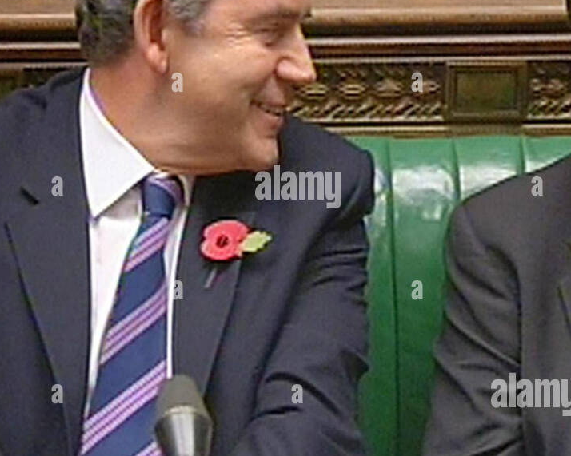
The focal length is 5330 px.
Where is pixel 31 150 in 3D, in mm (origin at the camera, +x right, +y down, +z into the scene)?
(-255, -78, 5352)

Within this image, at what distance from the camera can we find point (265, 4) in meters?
5.23

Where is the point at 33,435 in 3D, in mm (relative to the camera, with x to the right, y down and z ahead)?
(-244, 202, 5184)

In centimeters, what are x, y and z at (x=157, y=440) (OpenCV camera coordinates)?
(-9, 15, 366)

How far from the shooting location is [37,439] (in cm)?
518

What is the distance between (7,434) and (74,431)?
8cm

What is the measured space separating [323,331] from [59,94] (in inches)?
15.7

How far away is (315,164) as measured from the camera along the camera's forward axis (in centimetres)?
539

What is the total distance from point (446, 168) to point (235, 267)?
54 centimetres

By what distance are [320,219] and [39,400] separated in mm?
358

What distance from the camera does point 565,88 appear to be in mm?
5886

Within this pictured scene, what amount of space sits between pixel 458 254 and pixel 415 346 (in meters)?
0.35

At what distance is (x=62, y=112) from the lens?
5407mm

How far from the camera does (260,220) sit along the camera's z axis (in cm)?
535

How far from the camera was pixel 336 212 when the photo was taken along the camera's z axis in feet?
17.6

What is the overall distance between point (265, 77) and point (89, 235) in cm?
23

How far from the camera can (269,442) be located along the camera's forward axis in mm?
5094

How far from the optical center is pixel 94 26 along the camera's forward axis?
533 cm
